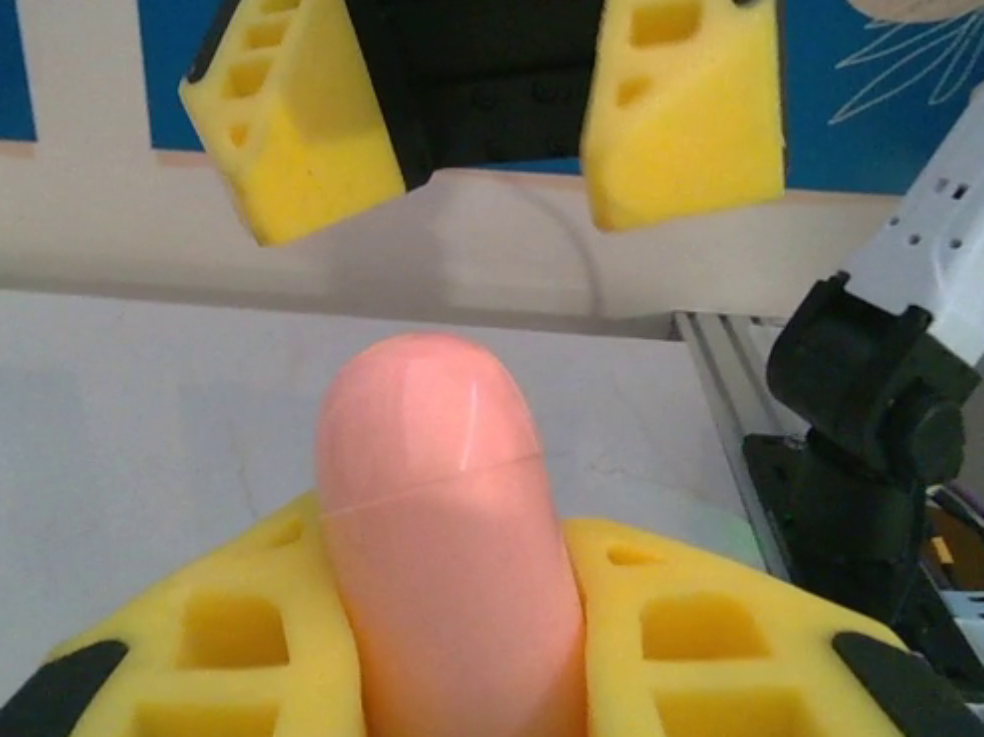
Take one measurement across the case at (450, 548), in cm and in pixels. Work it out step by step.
Physical size ~ 2.0 cm
Edges: (337, 574), (560, 523)
Size in the image = sqrt((560 - 337)**2 + (574 - 523)**2) = 229 px
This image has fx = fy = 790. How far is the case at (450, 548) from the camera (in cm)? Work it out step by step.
Distance = focal length * physical size / size in the image = 790 * 2.0 / 229 = 6.9 cm
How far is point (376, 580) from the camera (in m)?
0.065
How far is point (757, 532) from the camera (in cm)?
45.3
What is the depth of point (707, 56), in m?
0.109
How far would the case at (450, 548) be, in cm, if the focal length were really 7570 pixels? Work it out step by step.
Distance = focal length * physical size / size in the image = 7570 * 2.0 / 229 = 66.1 cm
